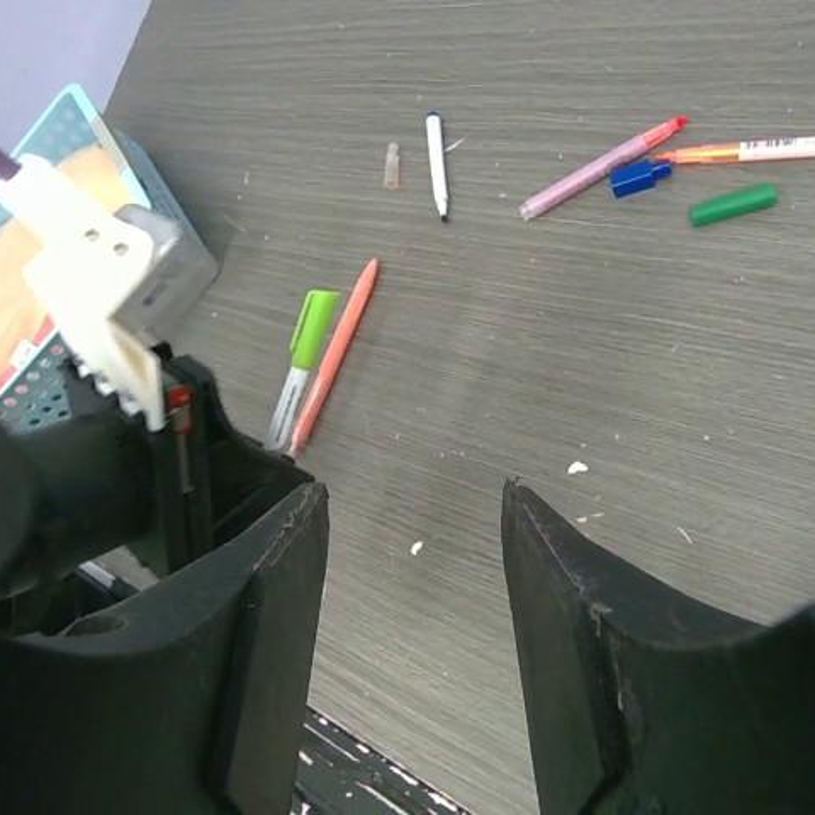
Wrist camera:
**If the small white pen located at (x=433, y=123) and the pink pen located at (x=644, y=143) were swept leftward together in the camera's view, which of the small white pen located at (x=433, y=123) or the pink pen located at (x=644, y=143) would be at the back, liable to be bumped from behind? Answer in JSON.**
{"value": "the pink pen"}

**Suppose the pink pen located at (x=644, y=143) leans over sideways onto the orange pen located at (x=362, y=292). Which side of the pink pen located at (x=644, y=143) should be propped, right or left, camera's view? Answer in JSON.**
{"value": "left"}

